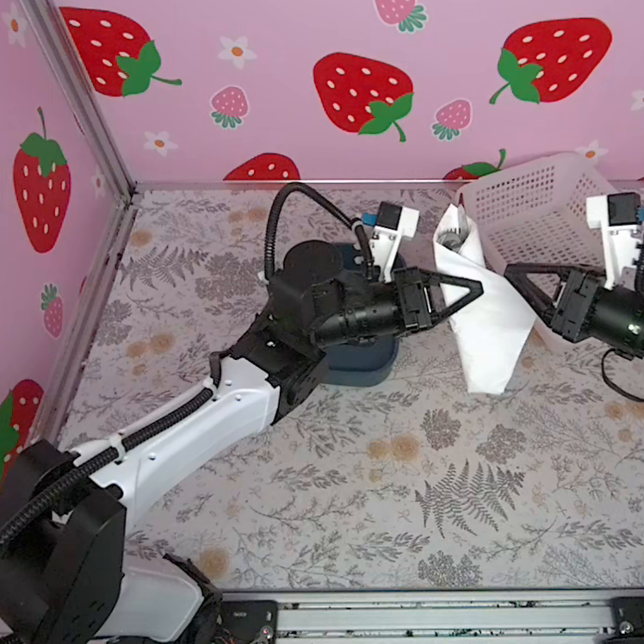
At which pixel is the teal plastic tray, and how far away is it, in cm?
(363, 362), 92.1 cm
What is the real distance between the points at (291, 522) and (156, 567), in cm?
27.7
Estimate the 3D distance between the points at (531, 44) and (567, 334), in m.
0.641
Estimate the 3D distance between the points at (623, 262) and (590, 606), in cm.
47.4
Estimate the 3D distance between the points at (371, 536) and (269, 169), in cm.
72.2
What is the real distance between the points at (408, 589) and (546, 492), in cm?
22.5
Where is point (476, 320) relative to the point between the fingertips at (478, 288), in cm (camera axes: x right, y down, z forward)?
-0.3, 3.5, -1.0
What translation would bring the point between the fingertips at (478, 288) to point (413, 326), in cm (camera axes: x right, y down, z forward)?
-7.5, 3.4, -6.7
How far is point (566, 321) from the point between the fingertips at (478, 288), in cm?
13.3
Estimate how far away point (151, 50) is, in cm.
105.4
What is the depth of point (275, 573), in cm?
80.1
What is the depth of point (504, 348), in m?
0.687
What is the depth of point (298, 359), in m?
0.613
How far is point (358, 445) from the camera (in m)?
0.910
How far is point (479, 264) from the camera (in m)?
0.700
